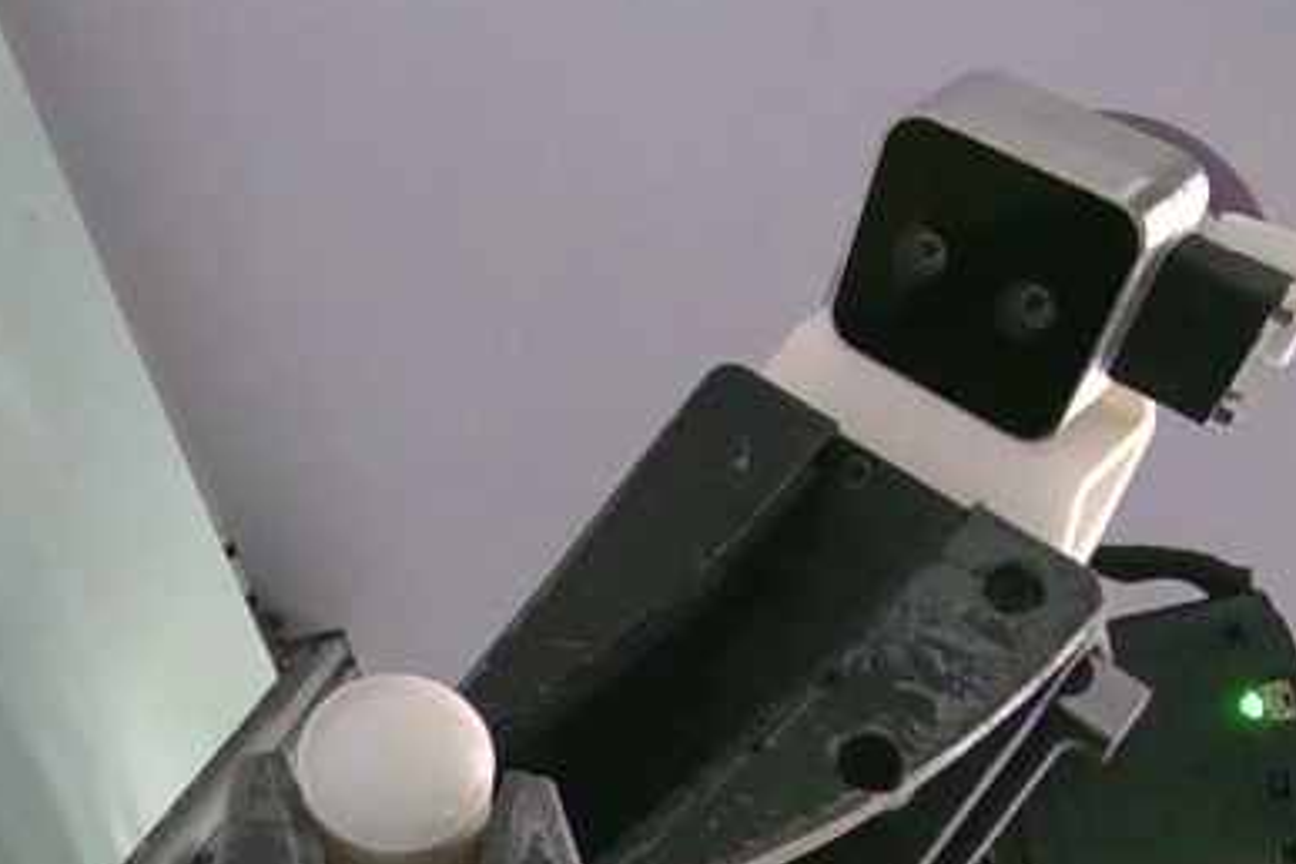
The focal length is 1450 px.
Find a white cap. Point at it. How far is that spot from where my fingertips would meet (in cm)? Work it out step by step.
Where the fingertips would meet: at (427, 810), depth ≈ 14.9 cm
White cap: at (396, 738), depth ≈ 12.5 cm
Ahead = object depth - fingertip depth = 12.5 - 14.9 = -2.4 cm
Right of the fingertips ≈ -0.2 cm
Down from the fingertips ≈ -0.9 cm
Total distance = √(ahead² + right² + down²) = √((-2.4)² + (-0.2)² + (-0.9)²) = 2.6 cm
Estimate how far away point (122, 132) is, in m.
0.757
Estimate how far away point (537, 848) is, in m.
0.118
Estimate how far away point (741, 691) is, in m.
0.206
